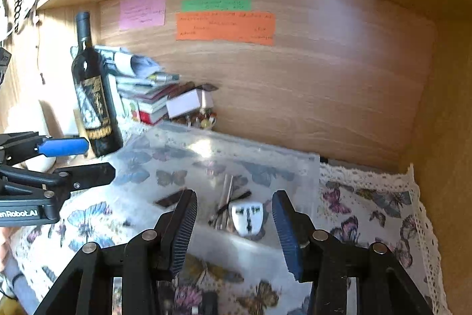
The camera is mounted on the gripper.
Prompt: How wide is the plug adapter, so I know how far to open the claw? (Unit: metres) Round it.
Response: 0.04 m.

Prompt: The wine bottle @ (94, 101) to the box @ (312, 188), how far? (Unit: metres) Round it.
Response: 0.40 m.

